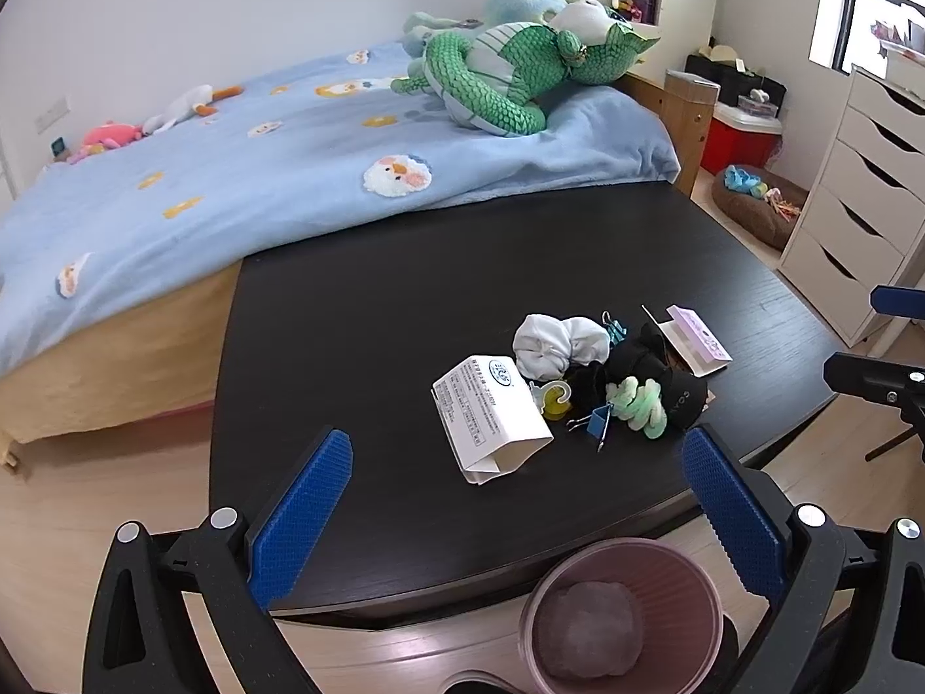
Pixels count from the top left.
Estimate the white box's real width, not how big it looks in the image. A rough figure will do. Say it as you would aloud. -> Fifty-seven millimetres
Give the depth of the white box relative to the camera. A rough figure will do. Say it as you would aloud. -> Two hundred twenty-three millimetres
